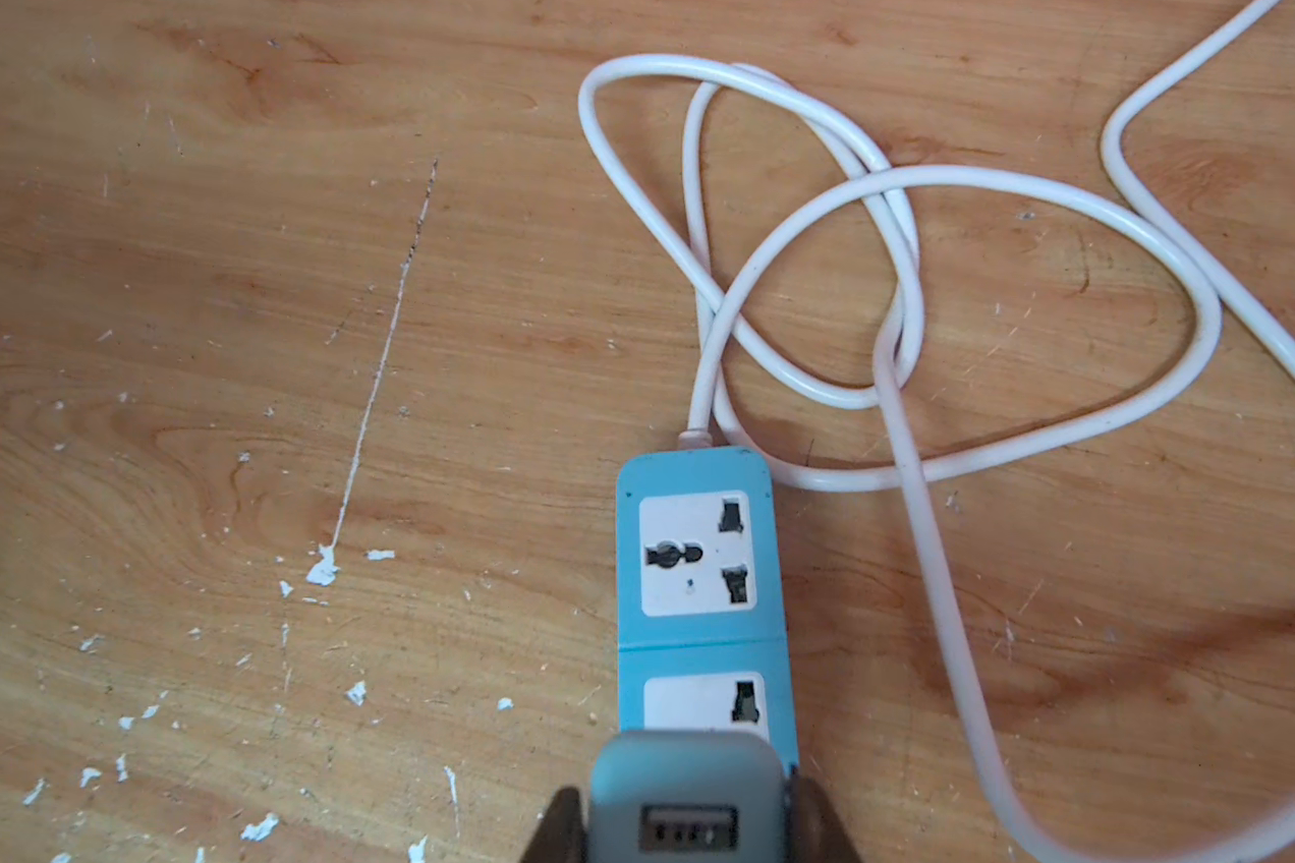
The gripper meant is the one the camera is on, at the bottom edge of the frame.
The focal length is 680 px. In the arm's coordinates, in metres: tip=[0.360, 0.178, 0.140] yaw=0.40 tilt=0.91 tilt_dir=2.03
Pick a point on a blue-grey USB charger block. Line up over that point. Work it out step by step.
Blue-grey USB charger block: pixel (690, 854)
Where the gripper would land: (694, 823)
Offset right in the image ~ 0.000 m
Offset up in the image ~ -0.002 m
Image right, in the arm's axes = (cos(yaw), sin(yaw)) = (cos(0.40), sin(0.40)) = (0.921, 0.389)
Image up, in the arm's axes = (-sin(yaw), cos(yaw)) = (-0.389, 0.921)
Move = offset right * image right + offset up * image up = 0.000 * (0.921, 0.389) + (-0.002) * (-0.389, 0.921) = (0.001, -0.002) m
Target = tip + move = (0.360, 0.178) + (0.001, -0.002) = (0.361, 0.176) m
Distance to move = sqrt(0.001**2 + (-0.002)**2) = 0.002 m
Lined up already (within 0.02 m)? 0.002 < 0.02, so yes
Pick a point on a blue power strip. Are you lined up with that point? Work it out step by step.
Blue power strip: pixel (700, 559)
Where the gripper would land: (694, 823)
Offset right in the image ~ -0.006 m
Offset up in the image ~ 0.061 m
Image right, in the arm's axes = (cos(yaw), sin(yaw)) = (cos(0.40), sin(0.40)) = (0.921, 0.389)
Image up, in the arm's axes = (-sin(yaw), cos(yaw)) = (-0.389, 0.921)
Move = offset right * image right + offset up * image up = -0.006 * (0.921, 0.389) + 0.061 * (-0.389, 0.921) = (-0.029, 0.054) m
Target = tip + move = (0.360, 0.178) + (-0.029, 0.054) = (0.331, 0.232) m
Distance to move = sqrt((-0.029)**2 + 0.054**2) = 0.061 m
Lined up (within 0.02 m)? 0.061 >= 0.02, so no
